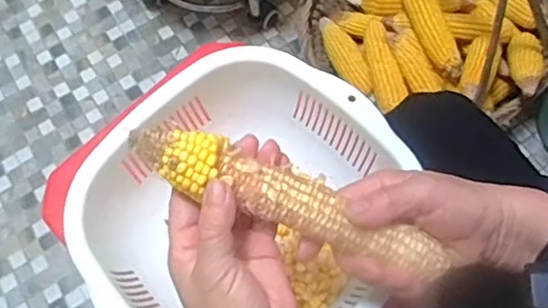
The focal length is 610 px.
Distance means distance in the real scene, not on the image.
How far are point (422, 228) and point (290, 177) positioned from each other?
9.8cm

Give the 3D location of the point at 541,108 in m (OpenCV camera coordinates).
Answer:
(0.455, -0.078, 1.042)

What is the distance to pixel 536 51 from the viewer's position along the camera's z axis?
3.205 ft

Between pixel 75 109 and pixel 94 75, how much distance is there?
78mm

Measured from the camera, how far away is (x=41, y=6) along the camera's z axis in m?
1.238

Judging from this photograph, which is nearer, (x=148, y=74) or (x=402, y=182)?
(x=402, y=182)

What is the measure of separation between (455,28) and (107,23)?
2.214ft

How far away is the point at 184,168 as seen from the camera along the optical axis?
0.372 m

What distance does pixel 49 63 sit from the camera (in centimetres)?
119.5

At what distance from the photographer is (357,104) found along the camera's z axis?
527 mm

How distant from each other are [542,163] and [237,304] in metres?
0.863

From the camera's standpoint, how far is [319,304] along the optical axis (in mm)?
535

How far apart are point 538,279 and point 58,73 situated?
101.8 centimetres

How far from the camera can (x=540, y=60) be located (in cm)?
95.6

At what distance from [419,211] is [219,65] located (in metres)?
0.243

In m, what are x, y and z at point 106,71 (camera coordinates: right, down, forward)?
(-0.329, -0.162, 1.182)

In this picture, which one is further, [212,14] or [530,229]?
[212,14]

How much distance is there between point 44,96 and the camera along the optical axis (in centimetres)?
117.2

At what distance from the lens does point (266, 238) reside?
0.413 meters

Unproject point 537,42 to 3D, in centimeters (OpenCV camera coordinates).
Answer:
(42.9, -18.3, 99.6)
